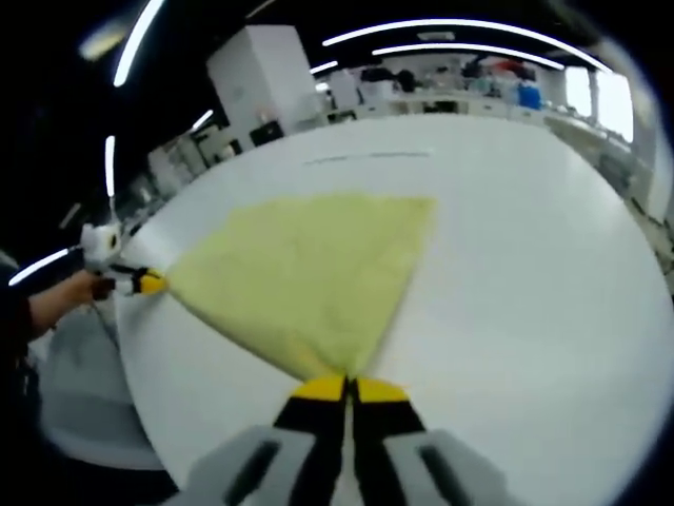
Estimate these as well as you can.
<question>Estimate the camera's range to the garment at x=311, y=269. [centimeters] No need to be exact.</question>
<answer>19 centimeters</answer>
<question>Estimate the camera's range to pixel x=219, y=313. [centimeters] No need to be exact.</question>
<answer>19 centimeters</answer>
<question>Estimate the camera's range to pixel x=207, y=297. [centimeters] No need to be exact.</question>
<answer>21 centimeters</answer>
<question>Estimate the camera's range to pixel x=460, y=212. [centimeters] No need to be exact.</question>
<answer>21 centimeters</answer>
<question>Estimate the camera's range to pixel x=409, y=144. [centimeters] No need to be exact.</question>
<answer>41 centimeters</answer>
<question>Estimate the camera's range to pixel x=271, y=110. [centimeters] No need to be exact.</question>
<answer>209 centimeters</answer>
